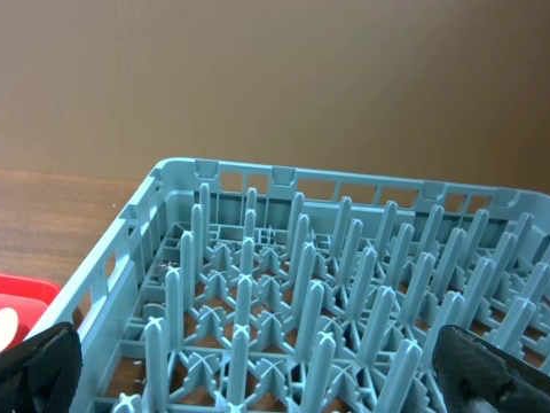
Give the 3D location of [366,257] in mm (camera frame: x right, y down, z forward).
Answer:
(83, 47, 343)

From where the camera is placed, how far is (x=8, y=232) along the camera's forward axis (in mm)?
438

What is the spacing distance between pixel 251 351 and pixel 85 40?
1.588 feet

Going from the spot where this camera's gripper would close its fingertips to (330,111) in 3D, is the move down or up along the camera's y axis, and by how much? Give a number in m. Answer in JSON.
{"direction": "up", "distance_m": 0.177}

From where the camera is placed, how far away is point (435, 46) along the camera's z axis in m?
0.525

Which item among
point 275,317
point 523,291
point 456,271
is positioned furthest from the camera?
point 456,271

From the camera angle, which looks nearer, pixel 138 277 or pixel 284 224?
pixel 138 277

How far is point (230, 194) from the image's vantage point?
1.519 ft

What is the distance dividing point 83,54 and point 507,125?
641mm

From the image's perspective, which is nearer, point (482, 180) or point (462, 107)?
point (462, 107)

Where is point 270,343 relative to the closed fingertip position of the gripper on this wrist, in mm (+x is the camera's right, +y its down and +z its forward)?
(1, 88, 237)

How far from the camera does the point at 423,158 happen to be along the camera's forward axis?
59.9cm

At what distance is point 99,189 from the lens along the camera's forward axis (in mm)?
566

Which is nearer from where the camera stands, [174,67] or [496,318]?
[496,318]

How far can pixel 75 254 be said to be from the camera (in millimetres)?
416

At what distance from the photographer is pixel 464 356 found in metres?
0.084

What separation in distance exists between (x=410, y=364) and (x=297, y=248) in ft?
0.659

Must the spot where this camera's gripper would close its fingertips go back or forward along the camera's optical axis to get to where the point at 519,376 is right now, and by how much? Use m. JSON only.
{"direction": "back", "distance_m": 0.026}

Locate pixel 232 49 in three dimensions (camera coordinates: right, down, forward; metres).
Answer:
(-0.062, -0.222, 0.524)

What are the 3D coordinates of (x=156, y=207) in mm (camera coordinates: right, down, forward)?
(-129, 1, 397)

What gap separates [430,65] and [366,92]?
94 mm

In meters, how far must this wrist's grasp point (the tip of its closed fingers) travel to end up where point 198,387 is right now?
0.211

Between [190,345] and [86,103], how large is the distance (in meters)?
0.429

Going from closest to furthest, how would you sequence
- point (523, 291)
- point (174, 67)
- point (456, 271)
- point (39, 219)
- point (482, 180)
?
point (523, 291), point (456, 271), point (39, 219), point (174, 67), point (482, 180)

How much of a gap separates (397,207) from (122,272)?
331 millimetres

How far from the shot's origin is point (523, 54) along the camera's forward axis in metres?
0.531

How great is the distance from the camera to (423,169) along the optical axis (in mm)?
607
